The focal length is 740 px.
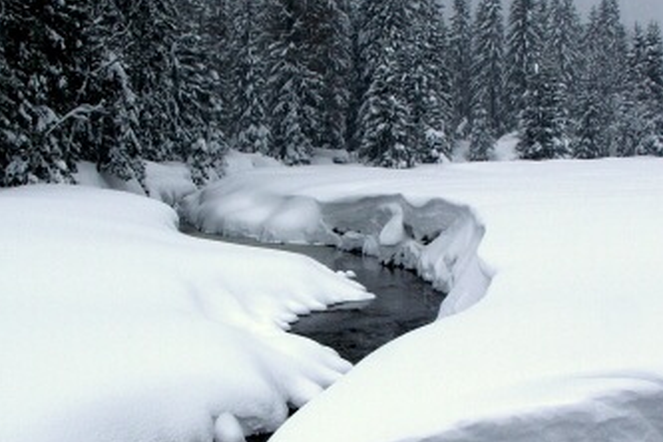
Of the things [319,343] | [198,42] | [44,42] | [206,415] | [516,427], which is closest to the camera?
[516,427]

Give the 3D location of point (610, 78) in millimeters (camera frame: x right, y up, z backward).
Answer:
(24630, 12422, -66099)

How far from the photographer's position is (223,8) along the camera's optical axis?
5062cm

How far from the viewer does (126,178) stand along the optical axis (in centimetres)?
2873

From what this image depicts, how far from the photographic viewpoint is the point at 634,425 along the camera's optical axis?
591cm

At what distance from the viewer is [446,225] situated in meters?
21.8

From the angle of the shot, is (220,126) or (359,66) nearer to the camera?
(220,126)

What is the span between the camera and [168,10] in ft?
107

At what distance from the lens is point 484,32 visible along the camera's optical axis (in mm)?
60574

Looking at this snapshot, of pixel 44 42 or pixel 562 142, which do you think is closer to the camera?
pixel 44 42

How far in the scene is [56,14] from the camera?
24806mm

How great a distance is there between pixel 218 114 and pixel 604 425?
32.1m

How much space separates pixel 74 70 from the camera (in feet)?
85.8

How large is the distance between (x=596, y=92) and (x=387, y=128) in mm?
20456

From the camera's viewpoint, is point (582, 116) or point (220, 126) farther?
point (582, 116)

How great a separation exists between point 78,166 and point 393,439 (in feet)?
80.7

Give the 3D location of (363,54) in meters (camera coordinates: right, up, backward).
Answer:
(1.97, 10.01, -46.17)

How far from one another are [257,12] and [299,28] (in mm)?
3560

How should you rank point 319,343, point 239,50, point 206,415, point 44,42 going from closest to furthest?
1. point 206,415
2. point 319,343
3. point 44,42
4. point 239,50

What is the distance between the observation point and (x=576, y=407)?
5.78 meters

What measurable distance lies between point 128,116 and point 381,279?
39.9ft

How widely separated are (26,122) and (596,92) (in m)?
40.4

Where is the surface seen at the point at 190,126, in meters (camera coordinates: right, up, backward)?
(-6.42, 4.23, -34.40)
